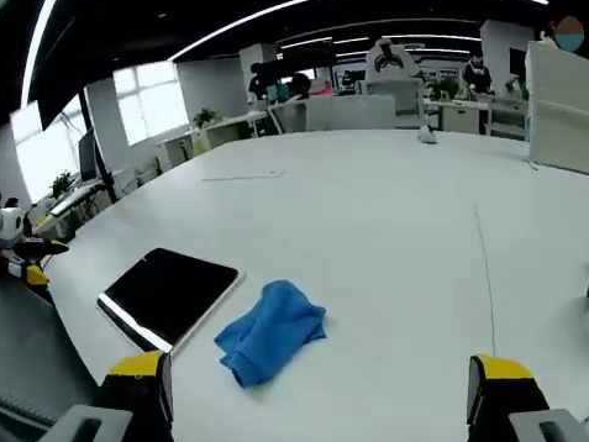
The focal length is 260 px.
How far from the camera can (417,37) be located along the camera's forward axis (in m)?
4.599

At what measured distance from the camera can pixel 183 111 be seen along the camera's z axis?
16.667ft

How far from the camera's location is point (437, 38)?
437.8 cm

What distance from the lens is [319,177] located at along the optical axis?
0.607 metres

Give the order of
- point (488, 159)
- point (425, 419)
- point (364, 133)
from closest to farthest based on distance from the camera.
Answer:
1. point (425, 419)
2. point (488, 159)
3. point (364, 133)

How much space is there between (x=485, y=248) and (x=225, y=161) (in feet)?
3.049

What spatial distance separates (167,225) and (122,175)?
15.281 ft

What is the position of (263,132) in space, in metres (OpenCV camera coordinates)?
(-0.504, -1.434, 4.020)

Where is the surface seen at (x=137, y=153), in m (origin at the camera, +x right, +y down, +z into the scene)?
(-3.111, -1.394, 4.367)

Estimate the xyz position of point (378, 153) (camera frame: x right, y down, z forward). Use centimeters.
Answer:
(24.0, -19.8, 70.7)

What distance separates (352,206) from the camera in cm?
44.1

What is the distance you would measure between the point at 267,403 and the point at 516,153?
0.955 metres

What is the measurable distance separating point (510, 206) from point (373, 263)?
12.05 inches

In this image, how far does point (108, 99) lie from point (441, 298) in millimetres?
5721

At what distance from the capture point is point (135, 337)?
247 millimetres

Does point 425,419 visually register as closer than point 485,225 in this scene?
Yes

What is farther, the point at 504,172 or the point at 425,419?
the point at 504,172

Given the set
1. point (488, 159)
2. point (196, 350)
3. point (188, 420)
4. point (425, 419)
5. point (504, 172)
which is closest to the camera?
point (425, 419)

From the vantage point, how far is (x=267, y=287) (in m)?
0.266

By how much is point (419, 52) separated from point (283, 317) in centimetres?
698.4

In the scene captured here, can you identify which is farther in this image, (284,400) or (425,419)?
(284,400)

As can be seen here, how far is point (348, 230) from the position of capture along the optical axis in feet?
1.234

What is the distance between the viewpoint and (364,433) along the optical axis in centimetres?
13.3
